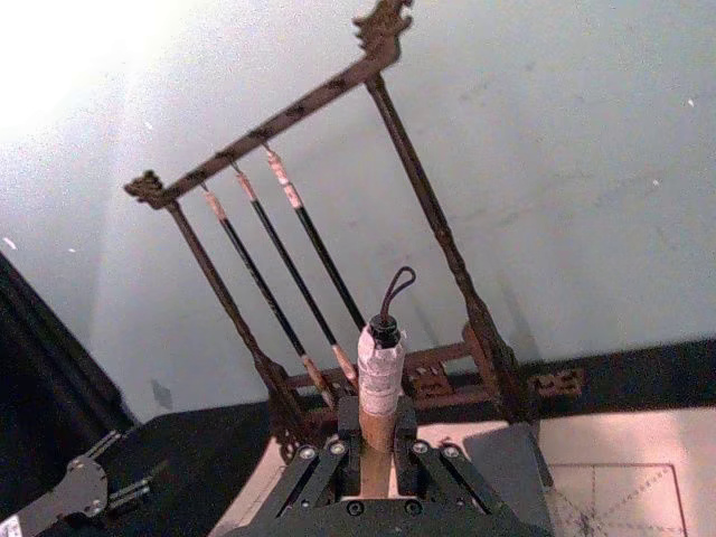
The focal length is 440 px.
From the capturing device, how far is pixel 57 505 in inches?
16.17

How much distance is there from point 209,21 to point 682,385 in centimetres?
57.1

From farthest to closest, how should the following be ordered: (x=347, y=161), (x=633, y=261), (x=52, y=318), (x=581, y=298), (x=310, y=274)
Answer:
1. (x=52, y=318)
2. (x=310, y=274)
3. (x=347, y=161)
4. (x=581, y=298)
5. (x=633, y=261)

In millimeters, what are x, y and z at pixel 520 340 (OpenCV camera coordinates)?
(182, 79, 485)

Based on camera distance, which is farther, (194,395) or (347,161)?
(194,395)

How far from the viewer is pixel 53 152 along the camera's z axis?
68.2cm

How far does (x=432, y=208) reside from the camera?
332 millimetres

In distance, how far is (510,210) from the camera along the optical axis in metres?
0.42

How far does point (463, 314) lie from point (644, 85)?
0.897ft

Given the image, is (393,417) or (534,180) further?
(534,180)

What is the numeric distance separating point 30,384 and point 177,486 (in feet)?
1.60

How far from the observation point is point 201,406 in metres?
0.84

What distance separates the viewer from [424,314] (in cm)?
52.4

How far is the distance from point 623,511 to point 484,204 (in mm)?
271

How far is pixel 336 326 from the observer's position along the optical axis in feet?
1.95

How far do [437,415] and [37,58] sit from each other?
70.6cm

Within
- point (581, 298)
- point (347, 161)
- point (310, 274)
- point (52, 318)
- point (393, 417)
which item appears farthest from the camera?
point (52, 318)

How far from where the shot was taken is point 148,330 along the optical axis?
80.0 centimetres

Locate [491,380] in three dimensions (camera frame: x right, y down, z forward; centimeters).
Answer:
(11.2, 9.2, 36.1)

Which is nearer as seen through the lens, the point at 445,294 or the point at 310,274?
the point at 445,294

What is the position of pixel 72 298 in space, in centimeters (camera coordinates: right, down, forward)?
(-56.0, 5.8, 86.3)

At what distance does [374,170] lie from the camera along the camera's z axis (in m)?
0.47

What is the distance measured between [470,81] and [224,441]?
60.3 cm
